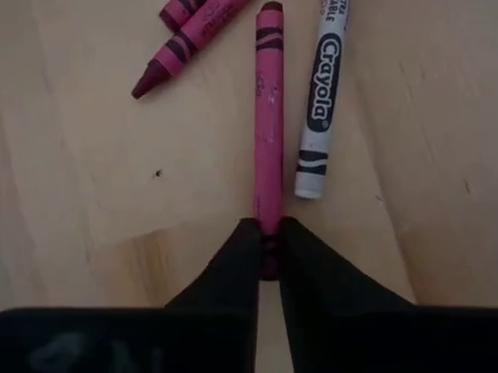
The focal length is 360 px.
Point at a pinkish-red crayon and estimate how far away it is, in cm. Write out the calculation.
Location: (269, 20)
Opposite edges: (269, 2), (269, 279)
Size in pixels = 279 - 2 = 277 px
Actual size ~ 7.4 cm
Depth = focal length * actual size / size in pixels = 360 * 7.4 / 277 = 9.6 cm
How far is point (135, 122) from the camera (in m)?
0.10
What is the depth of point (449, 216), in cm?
9.5
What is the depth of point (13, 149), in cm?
10.8
